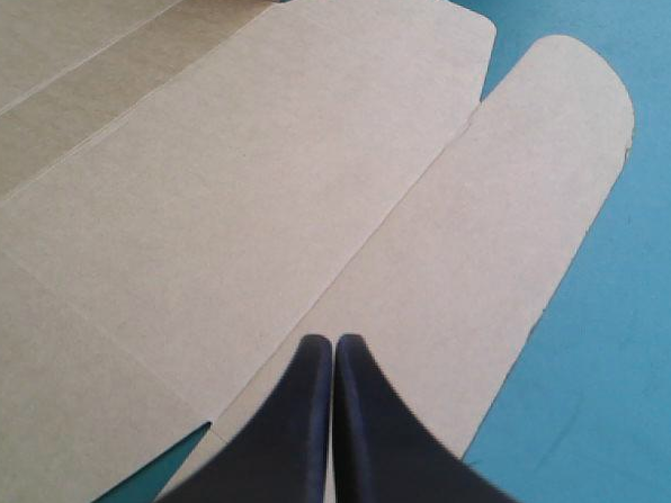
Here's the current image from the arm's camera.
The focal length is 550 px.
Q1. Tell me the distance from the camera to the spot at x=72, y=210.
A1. approximately 13.1 inches

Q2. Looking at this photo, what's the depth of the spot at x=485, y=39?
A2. approximately 17.1 inches

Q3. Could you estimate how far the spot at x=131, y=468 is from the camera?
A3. approximately 9.8 inches

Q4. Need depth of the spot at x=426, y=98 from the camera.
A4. approximately 15.4 inches

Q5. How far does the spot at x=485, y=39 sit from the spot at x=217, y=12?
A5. approximately 8.6 inches

